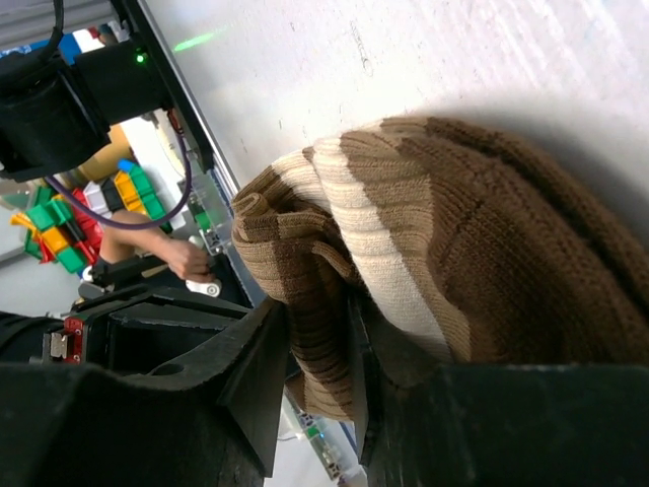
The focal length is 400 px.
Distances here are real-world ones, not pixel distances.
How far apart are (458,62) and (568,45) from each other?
19mm

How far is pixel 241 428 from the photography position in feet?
0.234

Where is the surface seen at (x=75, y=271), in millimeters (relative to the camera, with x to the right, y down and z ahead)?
(-1343, 156, 2061)

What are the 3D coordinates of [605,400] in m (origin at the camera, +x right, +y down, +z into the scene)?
(0.022, 0.013, 0.032)

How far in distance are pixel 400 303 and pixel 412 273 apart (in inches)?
0.42

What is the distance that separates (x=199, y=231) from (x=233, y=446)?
103.9 centimetres

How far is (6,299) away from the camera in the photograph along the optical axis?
205.3 cm

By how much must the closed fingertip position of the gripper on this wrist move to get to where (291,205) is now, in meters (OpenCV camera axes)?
(-0.008, -0.030, -0.019)

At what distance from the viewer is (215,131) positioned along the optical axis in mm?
302

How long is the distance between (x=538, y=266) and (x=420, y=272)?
1.17 inches

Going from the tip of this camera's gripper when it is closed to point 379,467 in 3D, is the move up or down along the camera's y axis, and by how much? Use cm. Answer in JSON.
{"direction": "down", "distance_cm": 2.2}

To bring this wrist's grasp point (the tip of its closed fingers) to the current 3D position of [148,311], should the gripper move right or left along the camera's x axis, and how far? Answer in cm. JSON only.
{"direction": "left", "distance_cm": 7.3}

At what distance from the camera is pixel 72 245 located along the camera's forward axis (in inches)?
79.81

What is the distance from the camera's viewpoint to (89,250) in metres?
2.059

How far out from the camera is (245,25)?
141 mm

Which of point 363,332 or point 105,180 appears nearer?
point 363,332

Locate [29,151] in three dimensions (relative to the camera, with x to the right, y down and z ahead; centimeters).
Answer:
(-24.4, -7.2, 31.7)

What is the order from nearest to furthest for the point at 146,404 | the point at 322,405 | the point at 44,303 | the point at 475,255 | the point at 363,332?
the point at 146,404
the point at 475,255
the point at 363,332
the point at 322,405
the point at 44,303

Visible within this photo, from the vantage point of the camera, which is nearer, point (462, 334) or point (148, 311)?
point (462, 334)

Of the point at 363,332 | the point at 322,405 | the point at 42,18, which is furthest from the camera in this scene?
the point at 42,18

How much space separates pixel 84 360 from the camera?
15.0 centimetres

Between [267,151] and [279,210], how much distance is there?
0.242 feet

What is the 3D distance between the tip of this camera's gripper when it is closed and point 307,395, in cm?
4.1

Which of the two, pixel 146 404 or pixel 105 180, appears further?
pixel 105 180

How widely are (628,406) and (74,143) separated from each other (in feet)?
1.297

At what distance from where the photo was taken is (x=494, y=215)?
6.3 cm

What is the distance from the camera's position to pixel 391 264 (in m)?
0.092
